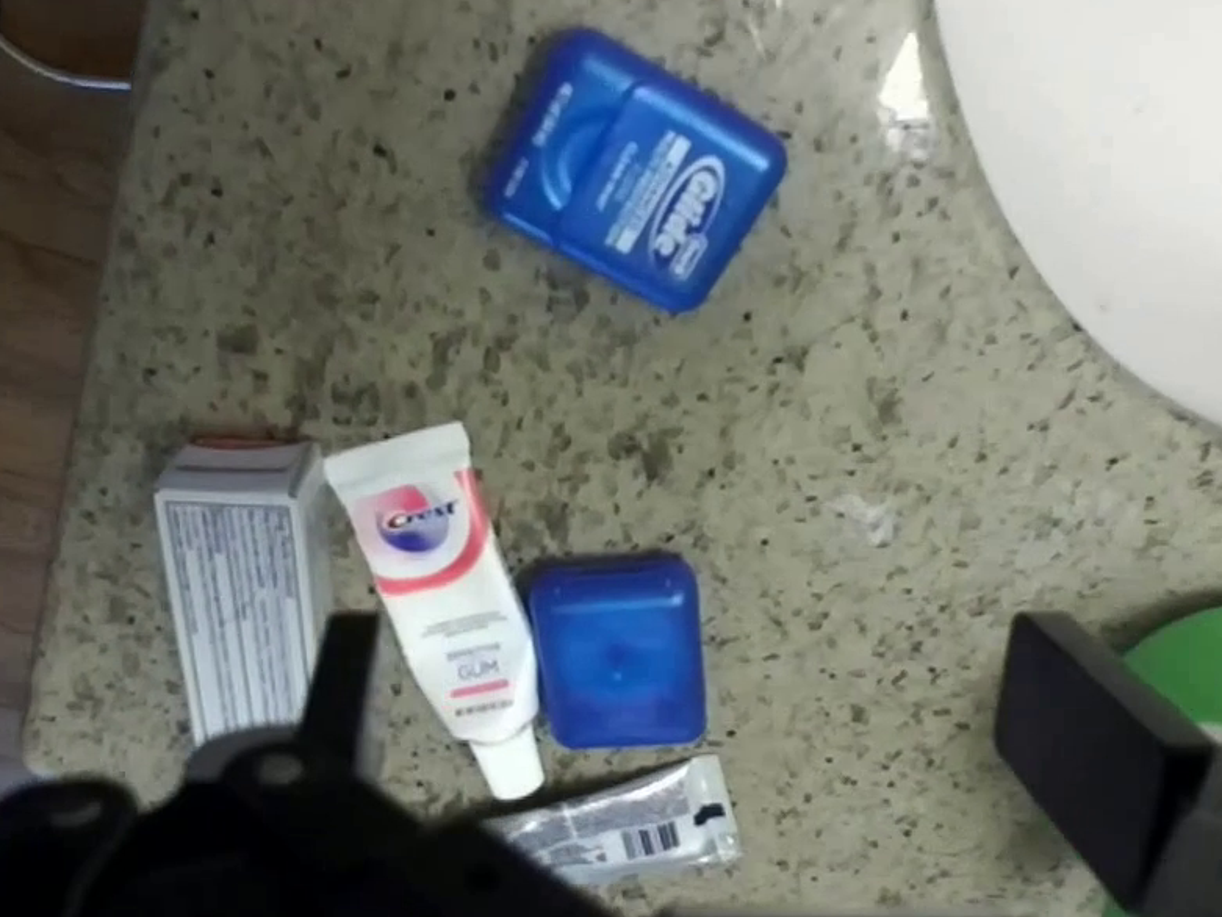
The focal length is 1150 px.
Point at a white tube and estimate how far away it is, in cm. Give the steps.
Position in the image: (445, 609)
Edge pixels: (397, 634), (517, 594)
Apparent size = √((517 − 397)² + (634 − 594)²) = 126 px
Real size ≈ 3.3 cm
Distance from the camera = focal length × real size ÷ apparent size = 1150 × 3.3 ÷ 126 = 30.1 cm
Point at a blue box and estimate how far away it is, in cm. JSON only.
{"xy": [621, 656], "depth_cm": 28.4}
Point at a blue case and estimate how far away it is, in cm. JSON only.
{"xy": [637, 171], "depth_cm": 22.7}
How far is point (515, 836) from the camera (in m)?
0.320
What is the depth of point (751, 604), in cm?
29.3
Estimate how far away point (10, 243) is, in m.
1.143
